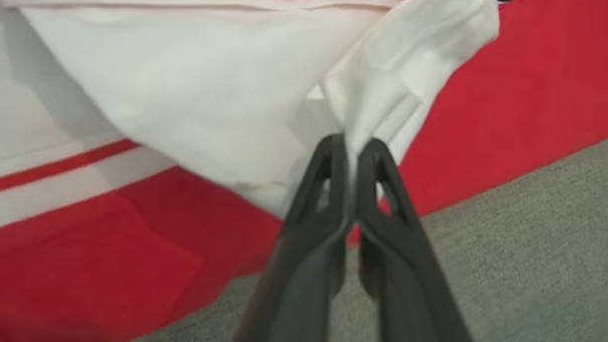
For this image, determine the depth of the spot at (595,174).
25.3 centimetres.
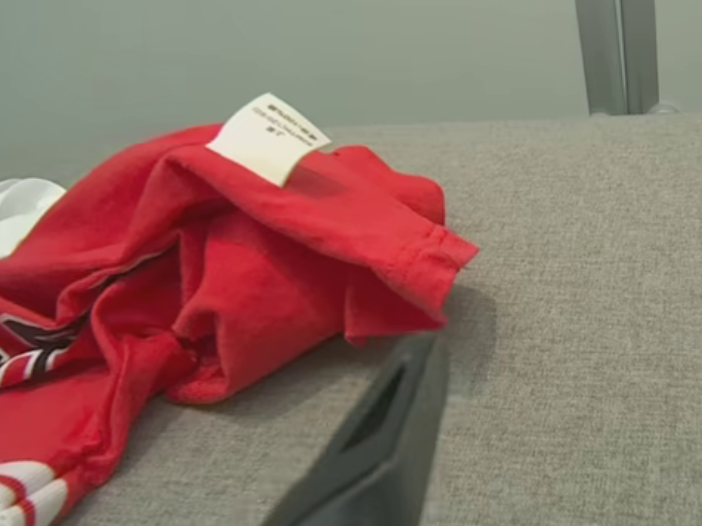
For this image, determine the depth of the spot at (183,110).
81.0 centimetres.
